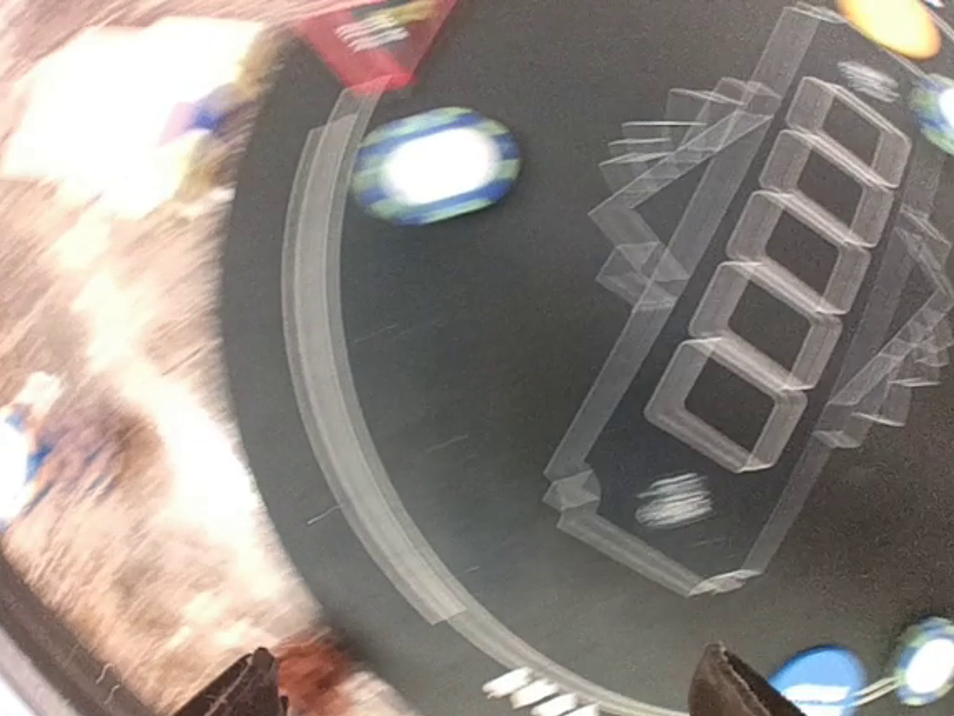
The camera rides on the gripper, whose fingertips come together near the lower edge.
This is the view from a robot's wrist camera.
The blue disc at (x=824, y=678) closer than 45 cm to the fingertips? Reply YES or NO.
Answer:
YES
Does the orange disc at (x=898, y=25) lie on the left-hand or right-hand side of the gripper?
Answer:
Right, as far as I can tell.
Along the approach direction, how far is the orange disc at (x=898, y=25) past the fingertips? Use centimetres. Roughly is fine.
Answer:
20 cm forward.
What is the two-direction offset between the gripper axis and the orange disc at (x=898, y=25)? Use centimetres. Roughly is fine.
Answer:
Move 21 cm right and 18 cm up.
